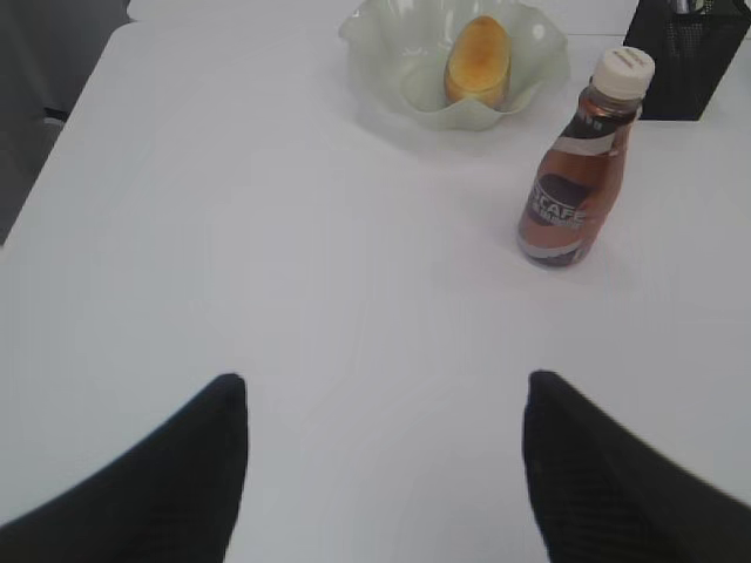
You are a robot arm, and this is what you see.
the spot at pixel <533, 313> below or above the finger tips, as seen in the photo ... above
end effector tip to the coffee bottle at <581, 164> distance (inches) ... 11.5
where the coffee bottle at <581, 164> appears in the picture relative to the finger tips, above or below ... above
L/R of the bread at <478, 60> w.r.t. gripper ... right
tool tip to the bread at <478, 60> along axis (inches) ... 16.8
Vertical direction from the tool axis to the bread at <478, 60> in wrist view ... up
